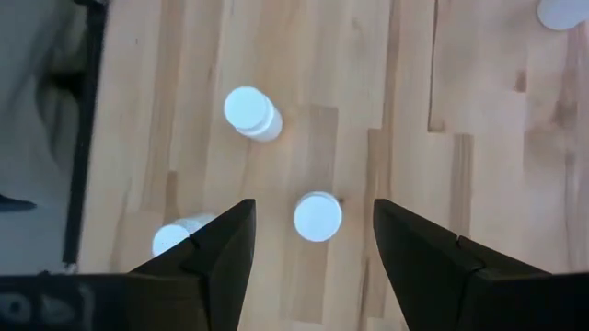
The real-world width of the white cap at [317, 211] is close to 1.5 in.
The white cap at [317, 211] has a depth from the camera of 9.2 in.
